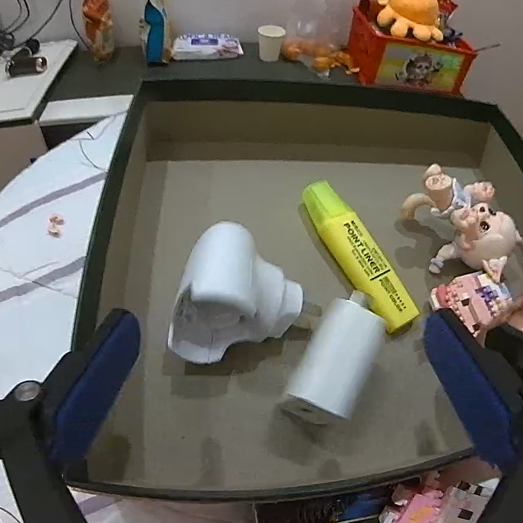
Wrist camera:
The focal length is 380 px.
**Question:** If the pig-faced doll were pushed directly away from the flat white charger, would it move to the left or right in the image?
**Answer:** right

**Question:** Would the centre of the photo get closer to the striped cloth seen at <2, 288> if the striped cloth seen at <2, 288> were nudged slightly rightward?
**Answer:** yes

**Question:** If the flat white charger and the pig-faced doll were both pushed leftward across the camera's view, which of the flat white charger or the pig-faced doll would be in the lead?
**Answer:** the flat white charger

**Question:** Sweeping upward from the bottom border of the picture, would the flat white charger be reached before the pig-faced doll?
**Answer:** yes

